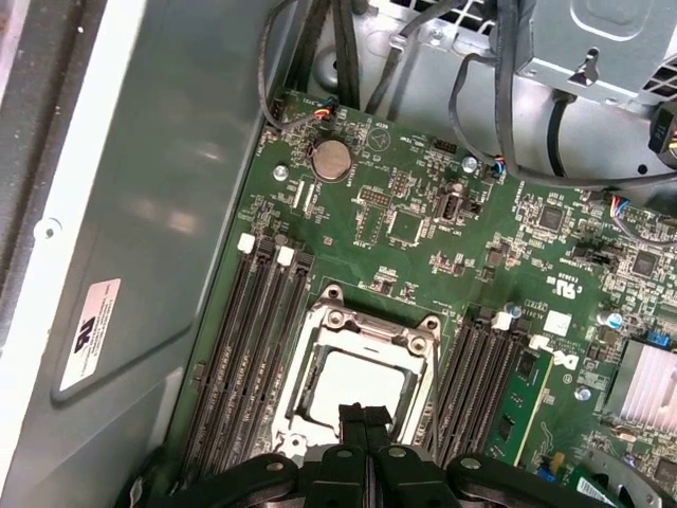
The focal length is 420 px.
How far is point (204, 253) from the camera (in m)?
0.20
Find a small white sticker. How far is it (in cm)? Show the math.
Location: (97, 309)
Opposite edges: (75, 384), (105, 281)
Size in pixels = √((105 - 75)² + (384 - 281)²) = 107 px
Physical size ≈ 3.0 cm
Depth = focal length · physical size / size in pixels = 420 · 3.0 / 107 = 11.8 cm
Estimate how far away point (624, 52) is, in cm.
14.1
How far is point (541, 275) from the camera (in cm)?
22.7
